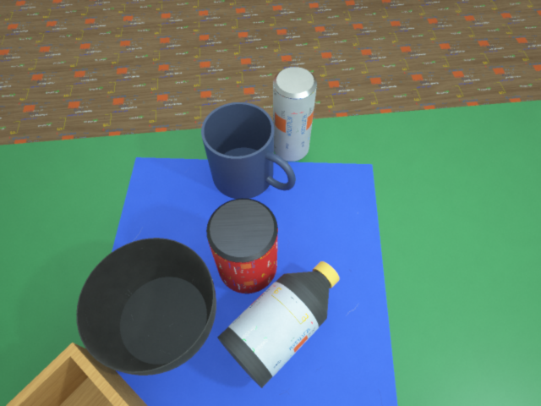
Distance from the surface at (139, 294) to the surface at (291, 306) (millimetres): 194
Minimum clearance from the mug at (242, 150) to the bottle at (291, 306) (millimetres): 104
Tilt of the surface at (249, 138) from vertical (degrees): 1
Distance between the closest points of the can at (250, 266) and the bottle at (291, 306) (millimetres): 11
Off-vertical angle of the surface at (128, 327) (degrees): 90
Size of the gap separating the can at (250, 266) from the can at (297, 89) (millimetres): 131
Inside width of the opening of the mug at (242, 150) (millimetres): 83
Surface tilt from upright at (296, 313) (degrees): 71
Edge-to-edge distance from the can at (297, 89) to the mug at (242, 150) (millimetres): 11
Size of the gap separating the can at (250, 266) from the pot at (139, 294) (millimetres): 11
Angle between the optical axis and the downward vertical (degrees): 30
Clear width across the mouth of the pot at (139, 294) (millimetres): 135
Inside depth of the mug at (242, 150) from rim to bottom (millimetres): 89
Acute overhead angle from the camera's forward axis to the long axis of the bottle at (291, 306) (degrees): 46
